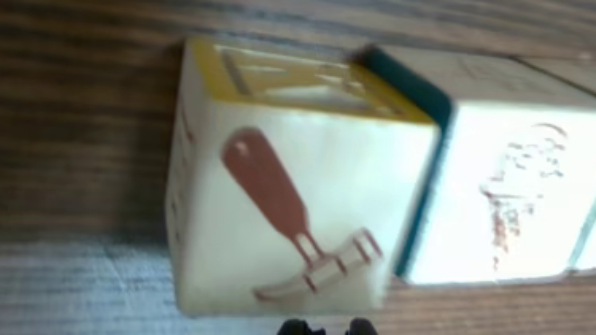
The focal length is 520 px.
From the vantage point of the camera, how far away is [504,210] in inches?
2.92

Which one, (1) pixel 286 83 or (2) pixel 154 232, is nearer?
(1) pixel 286 83

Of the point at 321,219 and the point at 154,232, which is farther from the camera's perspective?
the point at 154,232

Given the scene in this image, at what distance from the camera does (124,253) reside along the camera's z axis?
0.10m

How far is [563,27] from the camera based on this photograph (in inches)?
3.86

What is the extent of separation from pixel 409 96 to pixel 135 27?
0.04 meters

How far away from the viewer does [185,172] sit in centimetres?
6.9

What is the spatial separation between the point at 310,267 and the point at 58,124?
0.05 m

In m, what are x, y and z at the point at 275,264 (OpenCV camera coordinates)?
(-0.003, 0.012, 0.067)

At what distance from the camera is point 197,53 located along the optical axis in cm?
7.5

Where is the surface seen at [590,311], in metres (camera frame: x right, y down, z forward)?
(0.083, 0.041, 0.143)

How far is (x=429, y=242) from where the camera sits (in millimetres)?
73

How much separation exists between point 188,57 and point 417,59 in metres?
0.04

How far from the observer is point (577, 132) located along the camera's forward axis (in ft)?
0.24

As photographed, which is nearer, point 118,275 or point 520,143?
point 520,143

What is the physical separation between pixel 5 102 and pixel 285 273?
0.05m

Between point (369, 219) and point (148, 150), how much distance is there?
41mm

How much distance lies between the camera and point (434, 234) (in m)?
0.07

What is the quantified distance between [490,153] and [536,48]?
0.136 feet

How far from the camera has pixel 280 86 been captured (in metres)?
0.07

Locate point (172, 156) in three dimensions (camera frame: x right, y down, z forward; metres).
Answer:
(-0.021, -0.002, 0.086)
